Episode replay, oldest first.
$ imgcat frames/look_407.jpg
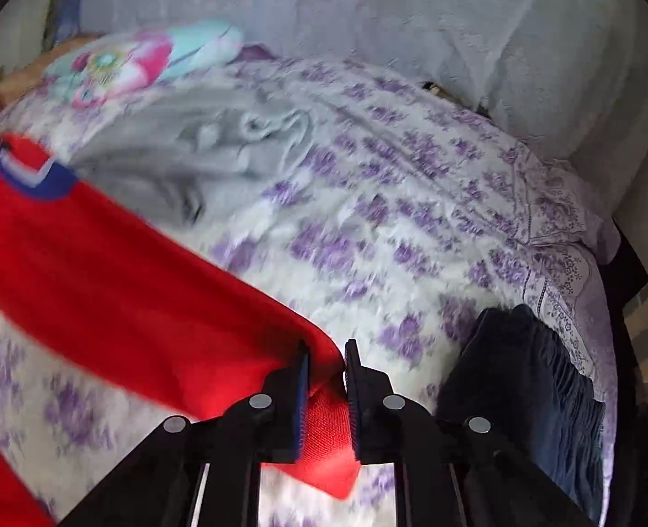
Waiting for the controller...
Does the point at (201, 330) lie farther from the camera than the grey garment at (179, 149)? no
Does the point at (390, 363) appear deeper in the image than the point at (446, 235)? no
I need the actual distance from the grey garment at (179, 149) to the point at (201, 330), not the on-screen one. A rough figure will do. 0.16 m
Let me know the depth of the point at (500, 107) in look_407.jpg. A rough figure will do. 0.40 m
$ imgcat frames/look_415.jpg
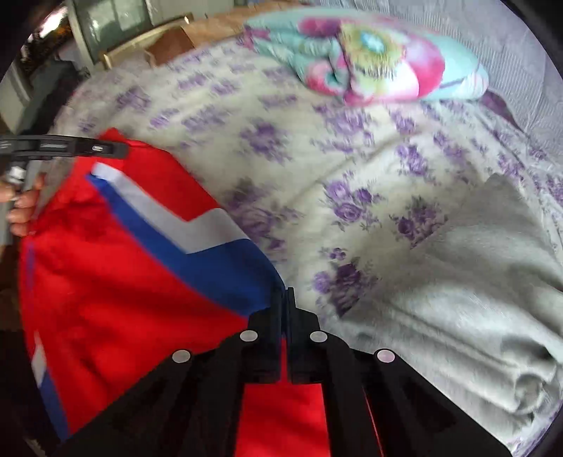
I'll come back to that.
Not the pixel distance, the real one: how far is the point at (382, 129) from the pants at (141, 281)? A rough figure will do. 0.29 m
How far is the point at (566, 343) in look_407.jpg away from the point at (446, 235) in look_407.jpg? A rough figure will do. 0.25 m
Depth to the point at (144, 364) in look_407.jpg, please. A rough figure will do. 0.14 m
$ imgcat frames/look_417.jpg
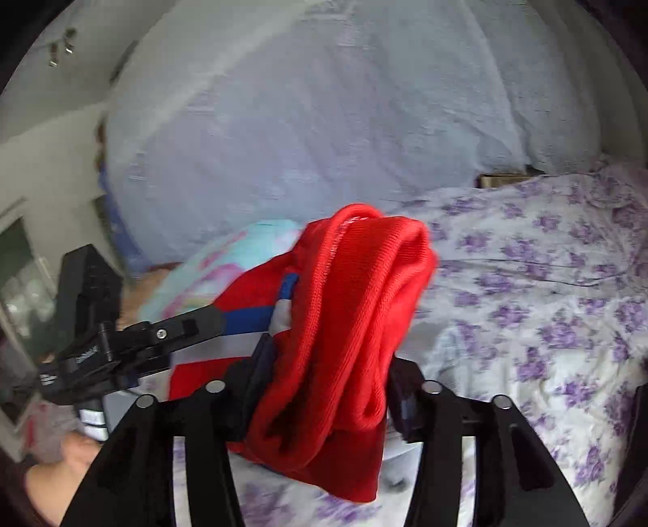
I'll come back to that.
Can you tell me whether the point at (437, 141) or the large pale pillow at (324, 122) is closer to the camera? the point at (437, 141)
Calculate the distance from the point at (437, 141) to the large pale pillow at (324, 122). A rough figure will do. 0.23 m
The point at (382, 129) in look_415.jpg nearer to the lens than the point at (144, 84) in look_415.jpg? yes
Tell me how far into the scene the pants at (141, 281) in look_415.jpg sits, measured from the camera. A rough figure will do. 0.14 m
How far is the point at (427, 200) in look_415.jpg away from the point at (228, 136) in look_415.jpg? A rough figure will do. 0.21 m
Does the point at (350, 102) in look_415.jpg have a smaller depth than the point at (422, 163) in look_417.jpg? yes
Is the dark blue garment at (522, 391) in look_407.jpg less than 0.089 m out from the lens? no
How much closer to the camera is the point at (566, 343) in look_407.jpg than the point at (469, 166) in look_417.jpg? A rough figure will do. 0.09 m
